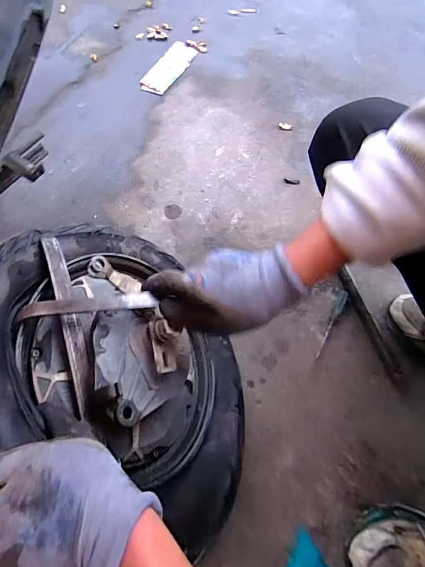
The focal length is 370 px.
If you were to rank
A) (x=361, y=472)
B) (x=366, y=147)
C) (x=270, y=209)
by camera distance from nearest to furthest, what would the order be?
(x=366, y=147) < (x=361, y=472) < (x=270, y=209)

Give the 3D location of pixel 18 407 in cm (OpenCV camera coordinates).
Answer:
(-17.8, 10.5, 35.4)

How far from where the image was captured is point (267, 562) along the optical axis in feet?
1.851

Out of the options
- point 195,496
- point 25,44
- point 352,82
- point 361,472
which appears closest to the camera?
point 25,44

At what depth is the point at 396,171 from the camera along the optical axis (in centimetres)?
33.1

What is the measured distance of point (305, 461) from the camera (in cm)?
60.6

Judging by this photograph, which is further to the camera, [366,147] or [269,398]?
[269,398]

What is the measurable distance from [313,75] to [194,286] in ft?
2.374

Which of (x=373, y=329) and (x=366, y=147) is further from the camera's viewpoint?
(x=373, y=329)

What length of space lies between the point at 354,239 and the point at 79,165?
0.557 m

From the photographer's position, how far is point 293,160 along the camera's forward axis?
0.770 metres

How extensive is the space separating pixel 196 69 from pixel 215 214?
0.396 meters

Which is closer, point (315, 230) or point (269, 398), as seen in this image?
point (315, 230)

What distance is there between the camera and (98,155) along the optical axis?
70.6cm

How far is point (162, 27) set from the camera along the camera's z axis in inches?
32.80

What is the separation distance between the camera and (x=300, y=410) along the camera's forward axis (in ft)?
2.061

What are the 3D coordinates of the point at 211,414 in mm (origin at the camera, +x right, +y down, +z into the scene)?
(-9, 151, 529)

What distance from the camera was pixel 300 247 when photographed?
1.277ft

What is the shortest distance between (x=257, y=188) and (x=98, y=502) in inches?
22.69

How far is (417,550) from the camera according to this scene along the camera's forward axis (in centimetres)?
54.0

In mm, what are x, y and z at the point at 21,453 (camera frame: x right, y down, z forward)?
(-150, 123, 310)

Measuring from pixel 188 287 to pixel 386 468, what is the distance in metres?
0.405

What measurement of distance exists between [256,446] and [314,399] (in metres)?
0.111
